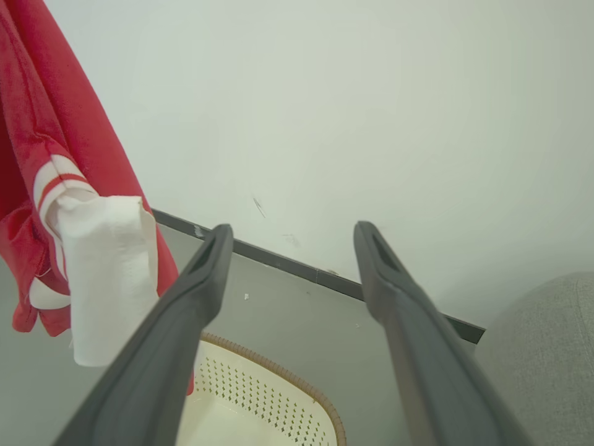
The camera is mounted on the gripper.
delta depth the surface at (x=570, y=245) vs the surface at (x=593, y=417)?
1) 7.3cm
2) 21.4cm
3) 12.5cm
2) 21.4cm
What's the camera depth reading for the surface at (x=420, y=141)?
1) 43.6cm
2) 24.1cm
1) 43.6cm
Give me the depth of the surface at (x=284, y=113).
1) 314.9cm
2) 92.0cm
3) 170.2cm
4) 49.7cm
4) 49.7cm
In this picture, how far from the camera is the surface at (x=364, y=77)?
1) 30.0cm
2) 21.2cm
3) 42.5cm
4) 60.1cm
3) 42.5cm
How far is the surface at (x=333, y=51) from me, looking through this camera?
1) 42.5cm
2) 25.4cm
1) 42.5cm
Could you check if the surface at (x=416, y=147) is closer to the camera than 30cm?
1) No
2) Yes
1) No
